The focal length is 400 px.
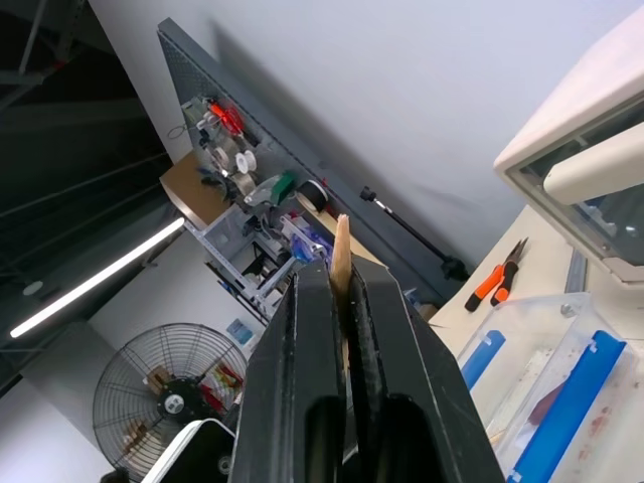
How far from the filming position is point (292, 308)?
77 millimetres

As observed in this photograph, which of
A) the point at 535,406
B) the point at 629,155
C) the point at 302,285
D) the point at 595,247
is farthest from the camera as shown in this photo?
the point at 595,247

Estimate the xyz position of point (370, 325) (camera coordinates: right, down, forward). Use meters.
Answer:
(0.009, 0.015, 0.070)

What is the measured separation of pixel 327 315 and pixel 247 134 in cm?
131.4

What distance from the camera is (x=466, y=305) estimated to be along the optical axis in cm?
64.4

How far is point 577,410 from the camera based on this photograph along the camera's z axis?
28.8 cm

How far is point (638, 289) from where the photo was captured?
0.35 m

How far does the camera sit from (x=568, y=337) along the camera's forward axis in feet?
1.03

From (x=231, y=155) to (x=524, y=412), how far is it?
1319 mm

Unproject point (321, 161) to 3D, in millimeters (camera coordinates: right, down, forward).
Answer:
(12, -235, 1163)

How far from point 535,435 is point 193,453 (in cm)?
24.1

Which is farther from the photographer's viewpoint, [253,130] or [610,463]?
[253,130]

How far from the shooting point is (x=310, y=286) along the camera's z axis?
0.256ft

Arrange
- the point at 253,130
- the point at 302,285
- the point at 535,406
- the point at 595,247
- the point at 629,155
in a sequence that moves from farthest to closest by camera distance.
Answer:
the point at 253,130, the point at 595,247, the point at 535,406, the point at 629,155, the point at 302,285

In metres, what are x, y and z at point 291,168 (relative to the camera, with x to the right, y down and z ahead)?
(-0.082, -0.229, 1.241)

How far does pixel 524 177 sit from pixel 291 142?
88.2 cm

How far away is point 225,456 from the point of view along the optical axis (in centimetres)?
17.4

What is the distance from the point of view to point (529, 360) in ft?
1.47

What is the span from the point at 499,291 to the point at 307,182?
2.263ft

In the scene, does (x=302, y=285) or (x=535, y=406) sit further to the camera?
(x=535, y=406)

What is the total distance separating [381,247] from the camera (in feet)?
3.74

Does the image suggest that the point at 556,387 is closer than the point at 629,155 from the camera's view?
No

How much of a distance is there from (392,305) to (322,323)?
0.046 ft
